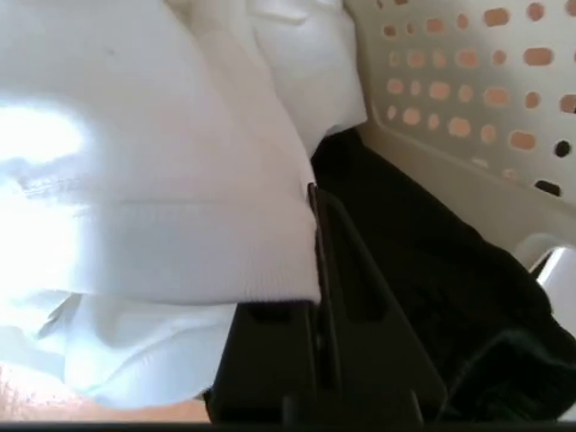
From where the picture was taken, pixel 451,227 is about 11.6 inches away.
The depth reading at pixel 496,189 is 13.8 inches.
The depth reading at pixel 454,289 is 10.5 inches.
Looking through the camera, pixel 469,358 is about 9.7 inches away.
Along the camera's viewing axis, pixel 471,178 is 14.7 inches out.
